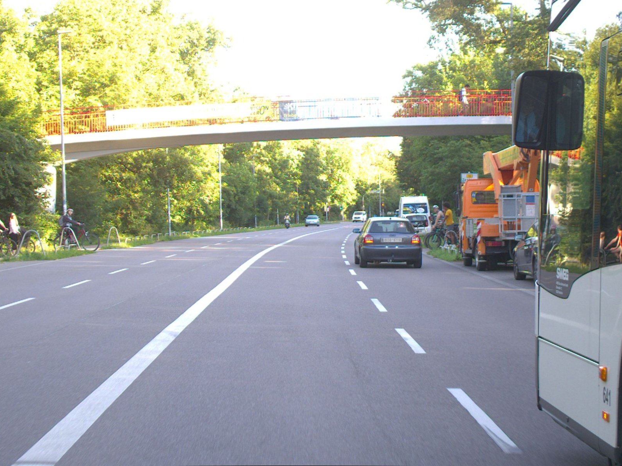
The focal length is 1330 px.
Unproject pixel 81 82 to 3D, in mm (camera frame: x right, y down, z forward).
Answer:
(-12711, -8280, 73398)

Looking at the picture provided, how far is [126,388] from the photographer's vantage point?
11301 mm

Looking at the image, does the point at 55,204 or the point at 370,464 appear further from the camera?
the point at 55,204

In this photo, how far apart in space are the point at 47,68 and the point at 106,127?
8886 mm

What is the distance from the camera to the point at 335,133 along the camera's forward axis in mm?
65594

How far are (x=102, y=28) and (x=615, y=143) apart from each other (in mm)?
70558

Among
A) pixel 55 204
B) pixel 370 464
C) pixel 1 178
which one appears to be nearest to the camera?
pixel 370 464

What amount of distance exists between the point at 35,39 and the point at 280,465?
69997 mm

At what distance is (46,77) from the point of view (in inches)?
2787

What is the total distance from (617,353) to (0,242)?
46.6 metres

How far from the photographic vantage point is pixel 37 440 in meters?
8.84

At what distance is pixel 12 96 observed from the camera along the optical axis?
2299 inches

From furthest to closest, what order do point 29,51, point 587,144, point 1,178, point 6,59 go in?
point 29,51 → point 6,59 → point 1,178 → point 587,144

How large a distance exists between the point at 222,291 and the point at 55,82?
51.1 metres

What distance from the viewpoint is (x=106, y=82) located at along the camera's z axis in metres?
73.7

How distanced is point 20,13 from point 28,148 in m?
24.3

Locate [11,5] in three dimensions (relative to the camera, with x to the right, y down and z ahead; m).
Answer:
(-17.95, -13.55, 79.38)

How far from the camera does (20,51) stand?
72443 mm

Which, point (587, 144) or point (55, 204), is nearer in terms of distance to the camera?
point (587, 144)

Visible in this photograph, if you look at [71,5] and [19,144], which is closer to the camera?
[19,144]

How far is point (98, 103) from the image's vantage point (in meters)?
72.4

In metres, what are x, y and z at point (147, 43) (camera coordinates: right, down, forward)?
(-9.78, -11.31, 79.62)

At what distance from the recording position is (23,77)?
69201 millimetres
